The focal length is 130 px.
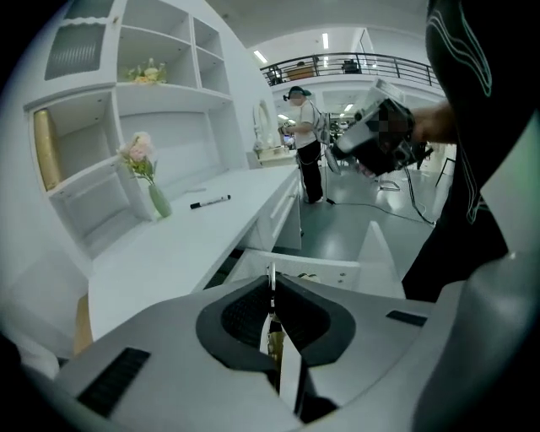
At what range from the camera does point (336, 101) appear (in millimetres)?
3111

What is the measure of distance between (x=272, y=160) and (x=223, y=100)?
0.914 m

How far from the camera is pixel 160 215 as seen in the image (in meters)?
0.390

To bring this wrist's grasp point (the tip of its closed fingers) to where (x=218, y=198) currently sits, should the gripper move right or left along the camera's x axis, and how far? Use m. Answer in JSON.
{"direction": "left", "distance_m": 0.189}

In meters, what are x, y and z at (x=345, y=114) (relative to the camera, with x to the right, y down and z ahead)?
(2.400, -3.209, 3.142)

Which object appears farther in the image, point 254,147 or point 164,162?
point 254,147

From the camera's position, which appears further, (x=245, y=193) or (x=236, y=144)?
(x=236, y=144)

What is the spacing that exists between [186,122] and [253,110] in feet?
3.778

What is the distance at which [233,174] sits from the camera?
0.866 metres

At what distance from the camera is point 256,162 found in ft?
4.916

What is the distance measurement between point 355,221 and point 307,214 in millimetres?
608

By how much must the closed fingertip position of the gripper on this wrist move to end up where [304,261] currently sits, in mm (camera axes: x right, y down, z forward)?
(71, 61, 179)

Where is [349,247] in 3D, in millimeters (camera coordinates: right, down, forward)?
(737, 322, 1063)

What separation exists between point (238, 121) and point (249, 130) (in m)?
0.681

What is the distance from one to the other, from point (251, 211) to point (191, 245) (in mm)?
157

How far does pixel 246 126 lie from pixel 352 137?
155.0cm

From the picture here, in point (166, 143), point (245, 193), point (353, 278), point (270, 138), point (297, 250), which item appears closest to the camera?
point (353, 278)

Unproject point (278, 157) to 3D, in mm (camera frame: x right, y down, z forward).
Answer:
(84, -694, 1493)

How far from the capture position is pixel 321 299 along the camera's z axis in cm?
6.2

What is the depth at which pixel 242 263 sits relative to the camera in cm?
33.6

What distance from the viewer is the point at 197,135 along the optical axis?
2.447 feet

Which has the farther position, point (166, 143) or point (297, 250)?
point (297, 250)

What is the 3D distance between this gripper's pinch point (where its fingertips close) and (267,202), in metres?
0.273

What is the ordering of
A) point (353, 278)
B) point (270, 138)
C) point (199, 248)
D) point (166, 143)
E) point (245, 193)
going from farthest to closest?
1. point (270, 138)
2. point (166, 143)
3. point (245, 193)
4. point (353, 278)
5. point (199, 248)

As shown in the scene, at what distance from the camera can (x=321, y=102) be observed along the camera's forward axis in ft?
9.670

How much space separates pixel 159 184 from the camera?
1.801 ft

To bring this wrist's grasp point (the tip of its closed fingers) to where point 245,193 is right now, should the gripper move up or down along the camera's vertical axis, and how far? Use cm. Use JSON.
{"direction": "up", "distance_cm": 12.4}
